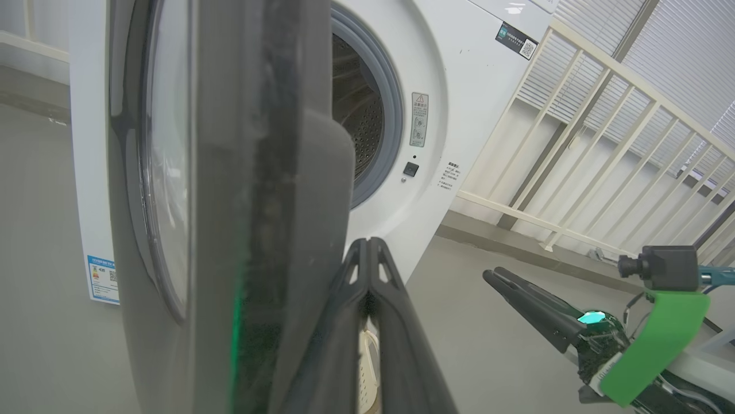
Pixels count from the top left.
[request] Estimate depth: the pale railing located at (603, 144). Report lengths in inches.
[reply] 46.5in
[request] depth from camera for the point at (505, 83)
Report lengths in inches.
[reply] 16.5in
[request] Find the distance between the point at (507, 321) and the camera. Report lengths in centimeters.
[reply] 99.5cm
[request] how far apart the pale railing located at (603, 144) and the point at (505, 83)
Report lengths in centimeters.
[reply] 111.4cm
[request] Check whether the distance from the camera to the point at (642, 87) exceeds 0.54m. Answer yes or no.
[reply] yes
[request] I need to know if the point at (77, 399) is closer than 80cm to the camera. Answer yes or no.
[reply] yes
